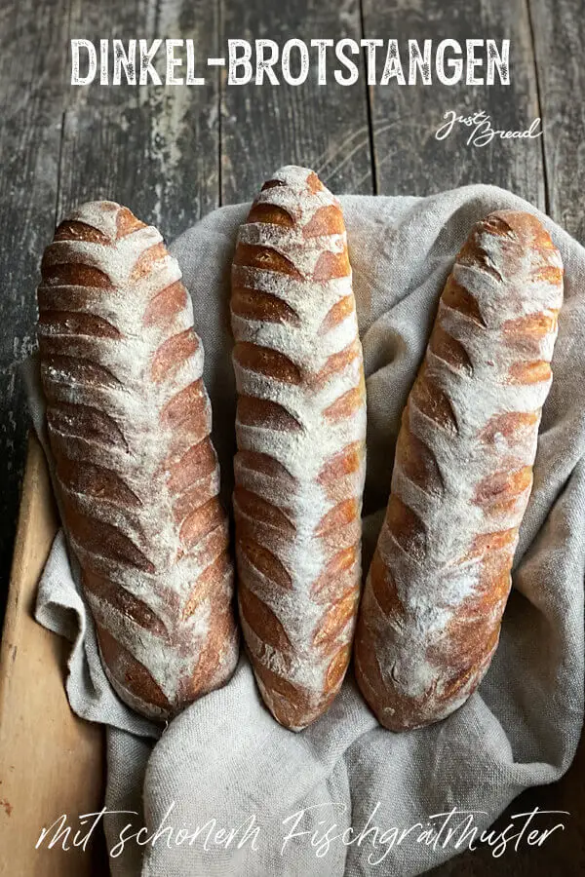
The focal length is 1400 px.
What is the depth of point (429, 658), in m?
0.760
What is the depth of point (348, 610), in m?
0.784
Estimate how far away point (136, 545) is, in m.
0.762
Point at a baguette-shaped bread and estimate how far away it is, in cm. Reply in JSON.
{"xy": [297, 443], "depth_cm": 76.3}
